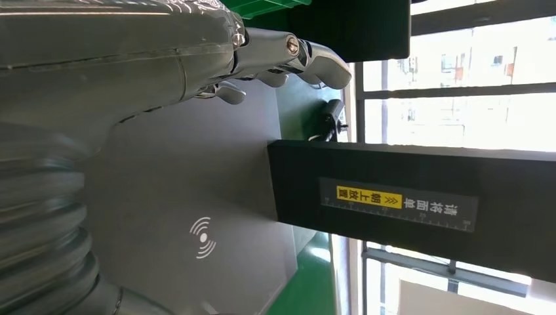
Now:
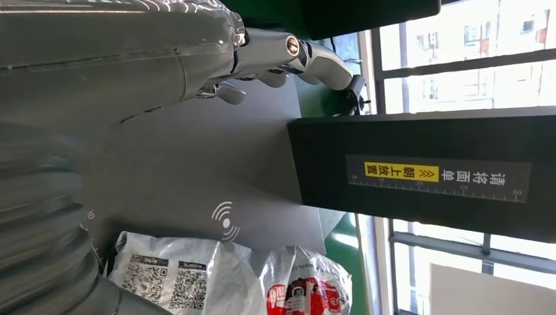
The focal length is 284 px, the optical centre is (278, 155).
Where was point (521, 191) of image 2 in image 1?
[470, 222]
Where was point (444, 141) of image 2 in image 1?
[407, 172]
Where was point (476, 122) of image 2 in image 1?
[434, 158]
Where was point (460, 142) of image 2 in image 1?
[421, 174]
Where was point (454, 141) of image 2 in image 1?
[415, 173]
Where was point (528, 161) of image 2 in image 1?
[476, 195]
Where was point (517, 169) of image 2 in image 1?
[467, 202]
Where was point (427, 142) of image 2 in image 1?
[392, 172]
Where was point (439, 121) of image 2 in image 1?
[404, 155]
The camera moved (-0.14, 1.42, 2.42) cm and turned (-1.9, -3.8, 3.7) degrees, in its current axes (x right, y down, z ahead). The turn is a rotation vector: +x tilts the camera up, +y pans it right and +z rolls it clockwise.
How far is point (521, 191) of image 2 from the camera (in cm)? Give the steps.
Same point in image 1: (470, 222)
Lens distortion: small
Without the rotation = (470, 222) rotated by (1.9, 3.8, -3.7) degrees = (501, 202)
Parallax in x = 501 - 521 = -20 px
Pixels from centre = 501 - 278 = 223 px
Depth = (focal length * move right - pixels from centre * move ahead) / parallax = (284 * (-0.14) - 223 * 2.42) / (-20) = (-39.76 - 539.66) / (-20) = -579.42 / (-20) = 29.0 cm
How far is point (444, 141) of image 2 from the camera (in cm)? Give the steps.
Same point in image 1: (407, 172)
Lens distortion: small
Without the rotation = (407, 172) rotated by (1.9, 3.8, -3.7) degrees = (431, 154)
Parallax in x = 431 - 444 = -13 px
Pixels from centre = 431 - 278 = 153 px
Depth = (focal length * move right - pixels from centre * move ahead) / parallax = (284 * (-0.14) - 153 * 2.42) / (-13) = (-39.76 - 370.26) / (-13) = -410.02 / (-13) = 31.5 cm
